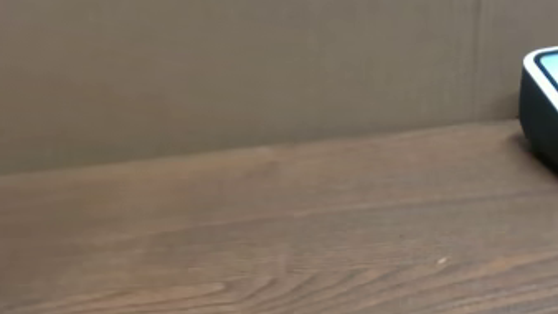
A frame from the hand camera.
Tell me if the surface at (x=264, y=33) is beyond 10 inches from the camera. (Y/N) Y
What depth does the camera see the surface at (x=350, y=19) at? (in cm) 58.7 centimetres
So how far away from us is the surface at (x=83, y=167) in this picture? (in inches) 25.8 inches
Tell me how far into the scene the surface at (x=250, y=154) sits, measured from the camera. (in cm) 61.5 centimetres
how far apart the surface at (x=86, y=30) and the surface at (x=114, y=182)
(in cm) 17.0 centimetres
